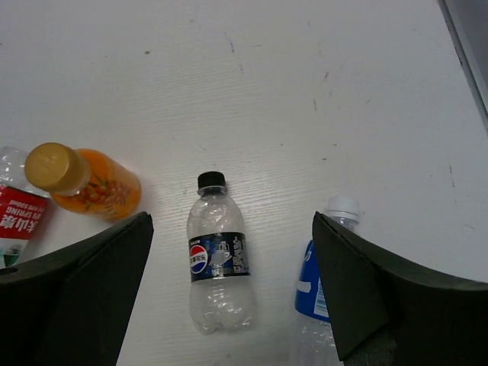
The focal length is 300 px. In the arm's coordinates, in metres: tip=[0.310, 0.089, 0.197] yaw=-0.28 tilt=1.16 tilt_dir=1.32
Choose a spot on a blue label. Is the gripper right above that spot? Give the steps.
Blue label: pixel (217, 255)
Spot straight below the gripper: (250, 247)
Gap right in the picture ≈ -0.027 m
Gap up in the picture ≈ -0.011 m
Picture right, in the arm's axes = (cos(yaw), sin(yaw)) = (cos(-0.28), sin(-0.28)) = (0.961, -0.276)
Picture up, in the arm's axes = (-sin(yaw), cos(yaw)) = (0.276, 0.961)
Move = gap right × picture right + gap up × picture up = -0.027 × (0.961, -0.276) + (-0.011) × (0.276, 0.961) = (-0.029, -0.003) m
Target = tip + move = (0.310, 0.089) + (-0.029, -0.003) = (0.281, 0.086) m
Length of the move = √((-0.029)² + (-0.003)²) = 0.029 m
Lined up (within 0.02 m)? 0.029 ≥ 0.02, so no
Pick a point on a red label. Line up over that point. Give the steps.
Red label: pixel (23, 209)
Spot straight below the gripper: (250, 247)
Gap right in the picture ≈ -0.234 m
Gap up in the picture ≈ 0.035 m
Picture right, in the arm's axes = (cos(yaw), sin(yaw)) = (cos(-0.28), sin(-0.28)) = (0.961, -0.276)
Picture up, in the arm's axes = (-sin(yaw), cos(yaw)) = (0.276, 0.961)
Move = gap right × picture right + gap up × picture up = -0.234 × (0.961, -0.276) + 0.035 × (0.276, 0.961) = (-0.215, 0.098) m
Target = tip + move = (0.310, 0.089) + (-0.215, 0.098) = (0.095, 0.187) m
Length of the move = √((-0.215)² + 0.098²) = 0.236 m
Lined up before moving (within 0.02 m)? 0.236 ≥ 0.02, so no
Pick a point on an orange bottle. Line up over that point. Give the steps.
Orange bottle: pixel (85, 182)
Spot straight below the gripper: (250, 247)
Gap right in the picture ≈ -0.139 m
Gap up in the picture ≈ 0.048 m
Picture right, in the arm's axes = (cos(yaw), sin(yaw)) = (cos(-0.28), sin(-0.28)) = (0.961, -0.276)
Picture up, in the arm's axes = (-sin(yaw), cos(yaw)) = (0.276, 0.961)
Move = gap right × picture right + gap up × picture up = -0.139 × (0.961, -0.276) + 0.048 × (0.276, 0.961) = (-0.120, 0.084) m
Target = tip + move = (0.310, 0.089) + (-0.120, 0.084) = (0.190, 0.173) m
Length of the move = √((-0.120)² + 0.084²) = 0.146 m
Lined up before moving (within 0.02 m)? 0.146 ≥ 0.02, so no
